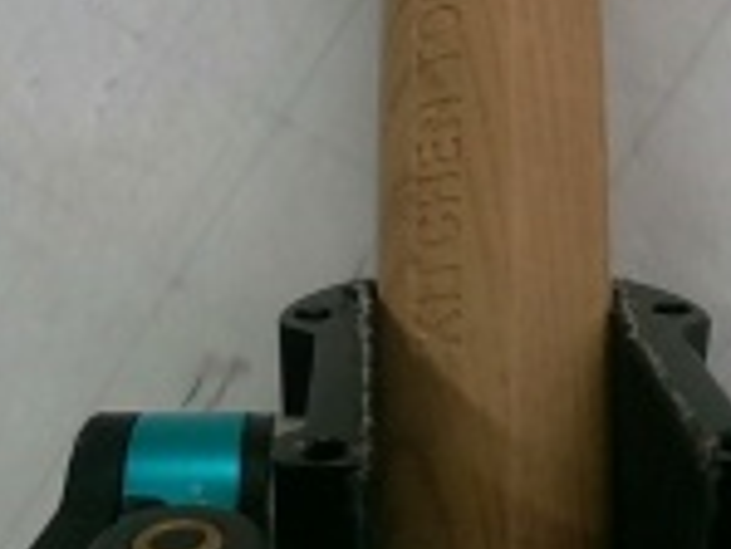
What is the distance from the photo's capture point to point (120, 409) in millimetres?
129

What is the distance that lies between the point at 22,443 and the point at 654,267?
0.259ft

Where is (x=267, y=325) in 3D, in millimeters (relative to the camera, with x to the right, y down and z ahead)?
(-11, 6, 126)

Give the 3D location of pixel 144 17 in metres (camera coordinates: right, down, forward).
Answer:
(-0.029, -0.033, 0.141)

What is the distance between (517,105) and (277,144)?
2.01 inches

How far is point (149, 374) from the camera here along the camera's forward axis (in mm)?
129

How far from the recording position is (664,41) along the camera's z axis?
4.69 inches

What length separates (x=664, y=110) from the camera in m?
0.12

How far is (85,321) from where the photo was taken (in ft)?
0.44

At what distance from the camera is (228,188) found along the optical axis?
0.432 feet

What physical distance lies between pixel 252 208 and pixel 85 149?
2.6cm

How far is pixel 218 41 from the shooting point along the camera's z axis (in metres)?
0.14

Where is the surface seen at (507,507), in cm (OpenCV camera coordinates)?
(1.1, 1.7, 7.9)

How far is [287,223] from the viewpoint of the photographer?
0.13 metres

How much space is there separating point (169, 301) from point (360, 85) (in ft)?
0.11

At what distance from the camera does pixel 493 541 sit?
0.258ft
